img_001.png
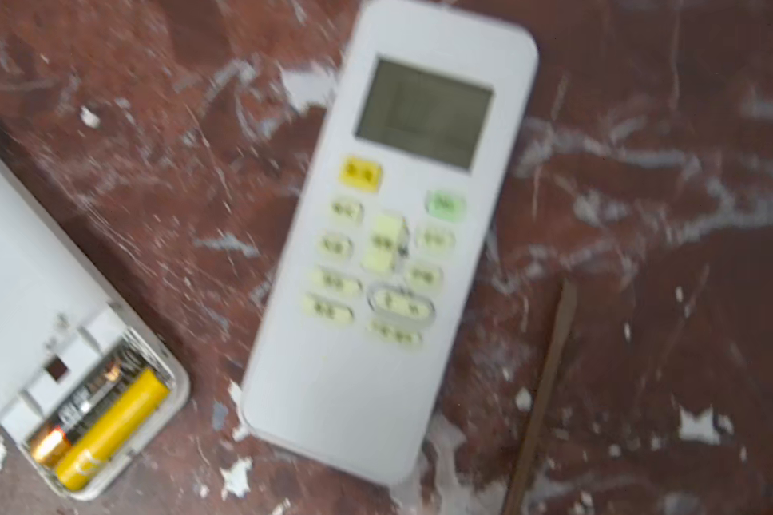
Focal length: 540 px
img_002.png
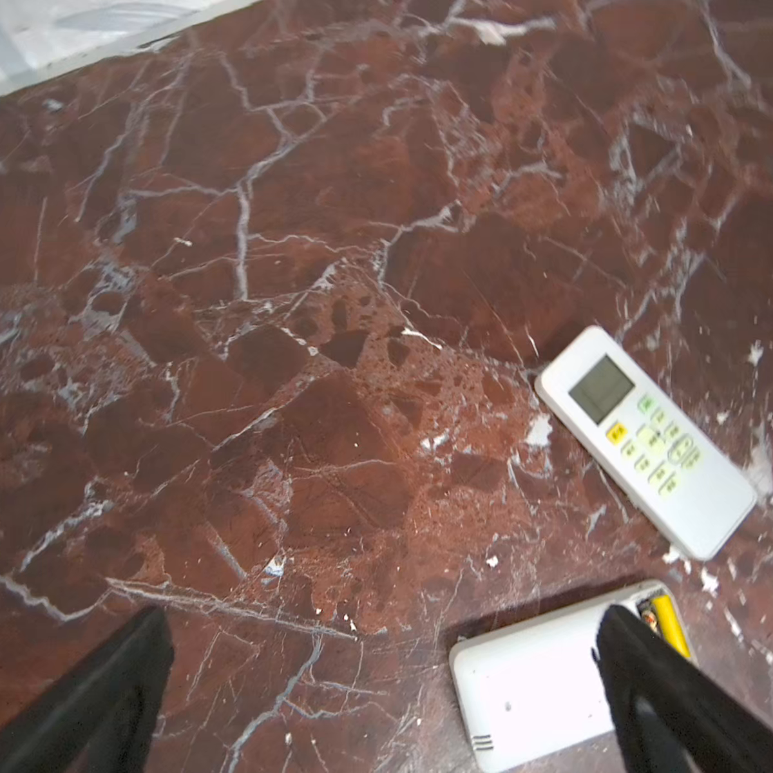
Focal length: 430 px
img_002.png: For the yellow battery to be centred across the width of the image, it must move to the left.
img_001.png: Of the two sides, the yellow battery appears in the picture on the left.
